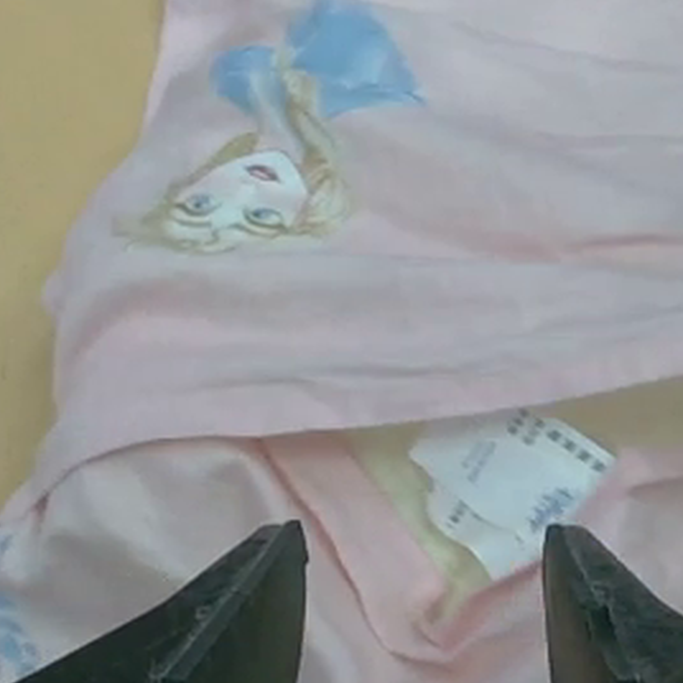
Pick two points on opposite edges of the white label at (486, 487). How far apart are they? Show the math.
Actual span ≈ 4.3 cm
Opposite edges: (446, 534), (546, 418)
Apparent span = √((546 - 446)² + (534 - 418)²) = 153 px
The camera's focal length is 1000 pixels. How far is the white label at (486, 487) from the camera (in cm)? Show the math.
Distance from the camera = focal length × actual span / apparent span = 1000 × 4.3 / 153 = 28.1 cm
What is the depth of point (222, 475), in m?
0.27
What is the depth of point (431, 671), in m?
0.26
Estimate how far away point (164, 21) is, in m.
0.45
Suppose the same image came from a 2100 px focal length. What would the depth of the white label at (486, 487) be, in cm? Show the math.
Distance from the camera = focal length × actual span / apparent span = 2100 × 4.3 / 153 = 59.0 cm
